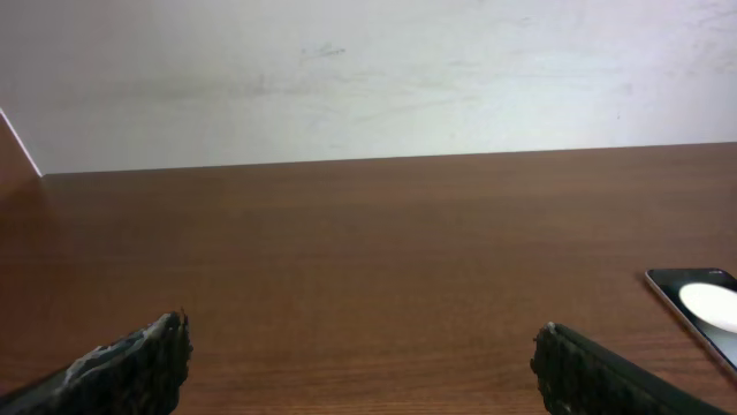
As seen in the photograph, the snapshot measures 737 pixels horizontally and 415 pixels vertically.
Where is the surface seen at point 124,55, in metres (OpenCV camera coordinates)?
(-0.353, -0.221, 0.536)

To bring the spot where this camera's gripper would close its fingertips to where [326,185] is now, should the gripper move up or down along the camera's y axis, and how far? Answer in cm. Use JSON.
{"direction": "up", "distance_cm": 6.8}

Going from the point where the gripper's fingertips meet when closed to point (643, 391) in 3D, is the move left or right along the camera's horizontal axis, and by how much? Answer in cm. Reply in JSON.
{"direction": "right", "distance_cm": 4.9}

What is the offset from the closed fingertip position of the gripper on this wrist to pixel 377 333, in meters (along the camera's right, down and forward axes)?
(0.008, 0.070, 0.214)

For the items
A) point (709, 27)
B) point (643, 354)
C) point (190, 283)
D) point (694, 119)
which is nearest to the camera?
point (643, 354)

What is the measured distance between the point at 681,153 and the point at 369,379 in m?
0.625

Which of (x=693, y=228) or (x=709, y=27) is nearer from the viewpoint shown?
(x=693, y=228)

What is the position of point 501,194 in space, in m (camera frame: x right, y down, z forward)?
(0.178, -0.019, 0.502)

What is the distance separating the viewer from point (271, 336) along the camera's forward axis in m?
0.312

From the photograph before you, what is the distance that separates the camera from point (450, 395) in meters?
0.260

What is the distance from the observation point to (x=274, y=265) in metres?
0.393

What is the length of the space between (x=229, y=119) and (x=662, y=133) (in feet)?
2.298

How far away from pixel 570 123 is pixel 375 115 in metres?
0.314

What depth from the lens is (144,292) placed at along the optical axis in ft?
1.197

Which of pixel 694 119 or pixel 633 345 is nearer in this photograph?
pixel 633 345

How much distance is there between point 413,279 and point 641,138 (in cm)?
51.0

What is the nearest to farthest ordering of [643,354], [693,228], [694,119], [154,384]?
[154,384] → [643,354] → [693,228] → [694,119]

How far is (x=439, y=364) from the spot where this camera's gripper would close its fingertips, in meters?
0.211

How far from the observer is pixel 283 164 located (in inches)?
24.54

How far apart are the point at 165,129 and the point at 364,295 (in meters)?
0.452

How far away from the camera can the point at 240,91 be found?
56.5 cm

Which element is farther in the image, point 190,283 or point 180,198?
point 180,198

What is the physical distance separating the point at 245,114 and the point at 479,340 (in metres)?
0.472

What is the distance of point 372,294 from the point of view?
0.349 m

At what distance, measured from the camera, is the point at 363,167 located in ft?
1.953

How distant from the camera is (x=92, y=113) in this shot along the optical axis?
576mm

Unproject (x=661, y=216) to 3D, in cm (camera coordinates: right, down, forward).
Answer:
(34.9, 0.9, 44.1)
